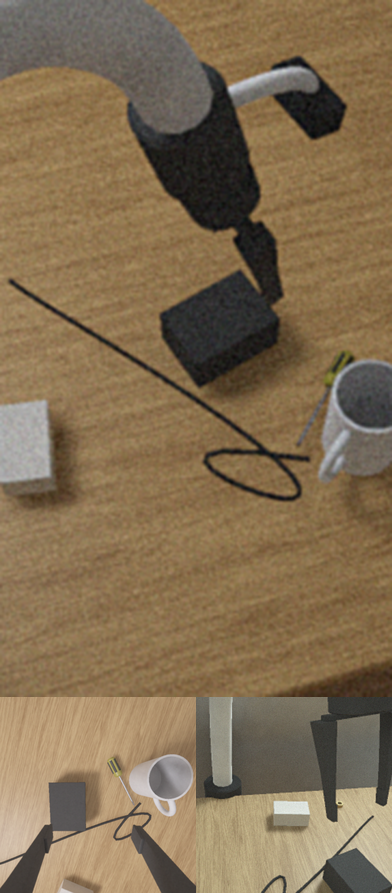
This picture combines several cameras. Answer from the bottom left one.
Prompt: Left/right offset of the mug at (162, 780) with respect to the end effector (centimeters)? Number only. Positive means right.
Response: 15.4

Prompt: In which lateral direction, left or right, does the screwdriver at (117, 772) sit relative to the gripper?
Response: right

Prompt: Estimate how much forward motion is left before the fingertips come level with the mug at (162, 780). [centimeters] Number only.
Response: 18.1

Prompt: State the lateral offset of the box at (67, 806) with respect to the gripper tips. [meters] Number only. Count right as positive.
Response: -0.037

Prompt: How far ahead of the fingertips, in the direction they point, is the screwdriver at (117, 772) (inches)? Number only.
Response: 7.1

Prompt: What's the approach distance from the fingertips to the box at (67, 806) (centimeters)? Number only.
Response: 13.6

